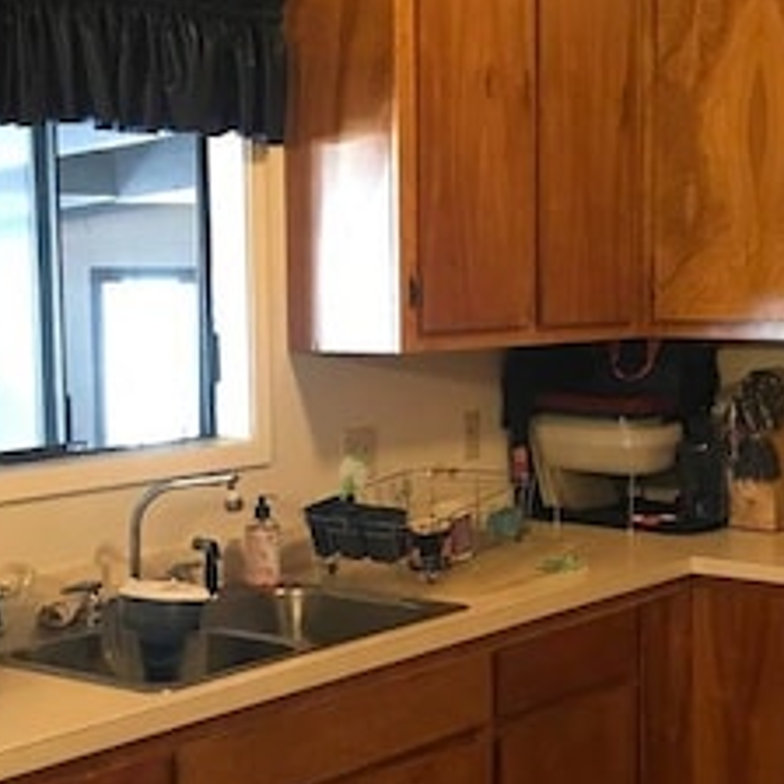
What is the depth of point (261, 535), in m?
3.443
